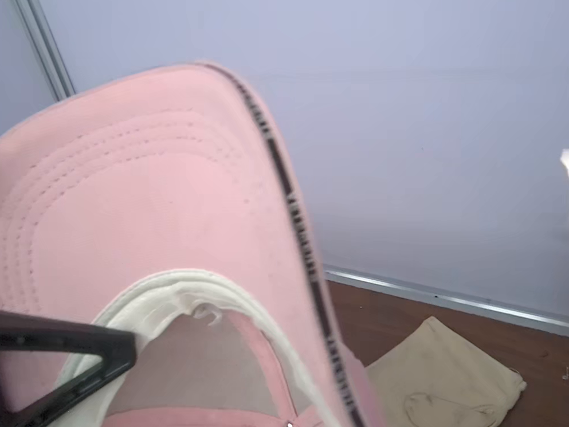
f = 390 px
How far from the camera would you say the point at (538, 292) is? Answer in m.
0.496
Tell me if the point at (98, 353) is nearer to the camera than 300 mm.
yes
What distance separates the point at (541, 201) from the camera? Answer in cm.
45.0
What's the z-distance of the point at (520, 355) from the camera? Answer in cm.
48.0
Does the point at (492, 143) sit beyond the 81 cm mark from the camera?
no
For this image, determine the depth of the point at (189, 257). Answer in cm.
15.6
